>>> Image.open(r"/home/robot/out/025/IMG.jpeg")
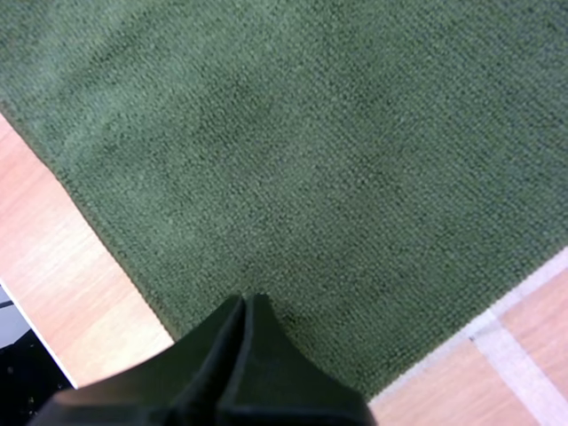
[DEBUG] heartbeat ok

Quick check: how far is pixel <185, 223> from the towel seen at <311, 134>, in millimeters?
55 millimeters
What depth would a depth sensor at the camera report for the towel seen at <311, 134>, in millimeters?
118 millimeters
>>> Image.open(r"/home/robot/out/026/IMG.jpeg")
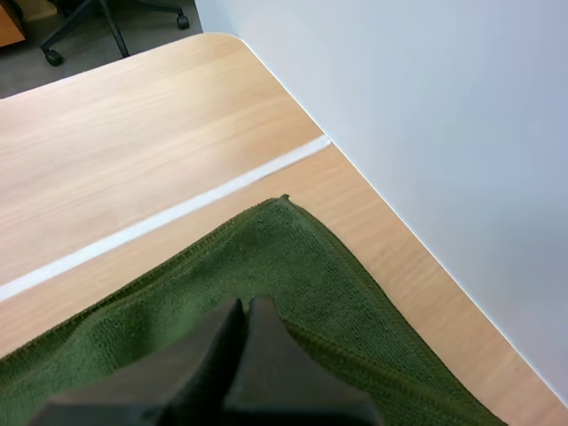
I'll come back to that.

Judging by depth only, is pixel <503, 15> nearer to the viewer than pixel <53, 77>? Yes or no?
yes
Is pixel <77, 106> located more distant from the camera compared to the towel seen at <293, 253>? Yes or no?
yes
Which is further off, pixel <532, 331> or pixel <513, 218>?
pixel <532, 331>
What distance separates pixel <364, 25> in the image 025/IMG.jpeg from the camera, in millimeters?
117 millimeters
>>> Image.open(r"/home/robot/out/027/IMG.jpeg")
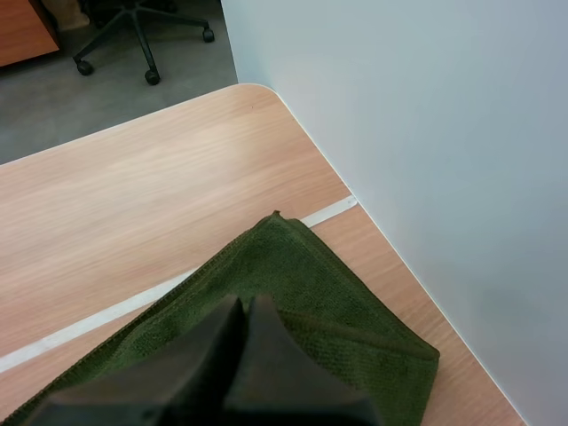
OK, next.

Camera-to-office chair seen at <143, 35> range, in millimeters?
1591 millimeters
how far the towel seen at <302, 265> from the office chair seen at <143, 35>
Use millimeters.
1720 millimeters
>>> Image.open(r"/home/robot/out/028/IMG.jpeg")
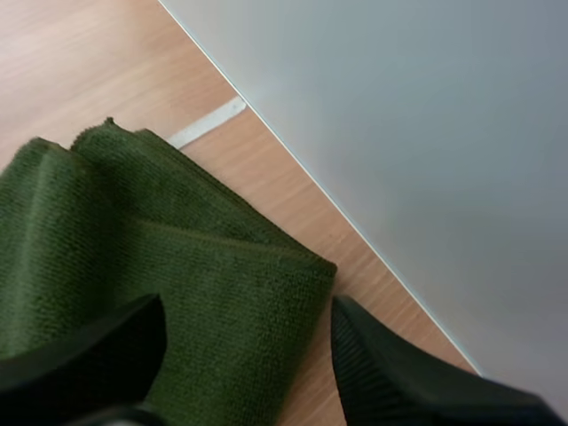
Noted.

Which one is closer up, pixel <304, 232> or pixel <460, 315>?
pixel <460, 315>
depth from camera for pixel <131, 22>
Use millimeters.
261 millimeters
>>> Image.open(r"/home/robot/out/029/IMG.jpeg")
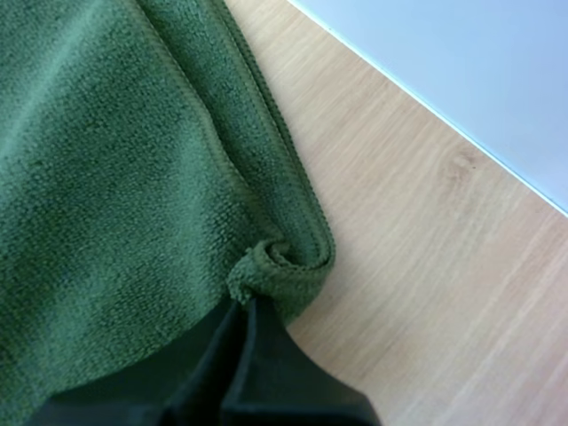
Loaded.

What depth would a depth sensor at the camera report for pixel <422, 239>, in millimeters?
135 millimeters
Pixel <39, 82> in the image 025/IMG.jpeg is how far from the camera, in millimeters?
140 millimeters
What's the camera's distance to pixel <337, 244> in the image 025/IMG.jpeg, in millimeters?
115 millimeters
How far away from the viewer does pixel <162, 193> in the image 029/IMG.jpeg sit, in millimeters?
135 millimeters
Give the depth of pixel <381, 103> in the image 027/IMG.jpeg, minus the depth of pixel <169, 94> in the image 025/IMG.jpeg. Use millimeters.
95 millimeters
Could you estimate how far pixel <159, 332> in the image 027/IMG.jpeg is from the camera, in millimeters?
260 millimeters
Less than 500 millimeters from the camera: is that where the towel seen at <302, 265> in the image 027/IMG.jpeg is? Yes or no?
yes
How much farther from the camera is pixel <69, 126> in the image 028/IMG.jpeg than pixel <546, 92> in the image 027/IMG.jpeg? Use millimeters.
105 millimeters
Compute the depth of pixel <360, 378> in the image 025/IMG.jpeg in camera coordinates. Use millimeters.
112 millimeters
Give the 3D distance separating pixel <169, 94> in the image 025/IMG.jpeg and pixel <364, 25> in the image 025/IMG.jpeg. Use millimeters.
74 millimeters
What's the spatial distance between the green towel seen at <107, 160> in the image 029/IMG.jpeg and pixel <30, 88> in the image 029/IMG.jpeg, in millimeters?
50 millimeters
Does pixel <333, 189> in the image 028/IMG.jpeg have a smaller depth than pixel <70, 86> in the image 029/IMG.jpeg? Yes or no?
no
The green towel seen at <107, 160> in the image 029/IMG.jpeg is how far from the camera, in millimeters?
135 millimeters
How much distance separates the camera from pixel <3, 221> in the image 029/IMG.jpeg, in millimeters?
125 millimeters
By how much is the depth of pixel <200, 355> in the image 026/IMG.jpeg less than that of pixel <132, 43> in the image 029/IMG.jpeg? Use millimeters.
65 millimeters
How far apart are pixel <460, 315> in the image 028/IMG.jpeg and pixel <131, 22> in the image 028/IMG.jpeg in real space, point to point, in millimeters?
297 millimeters
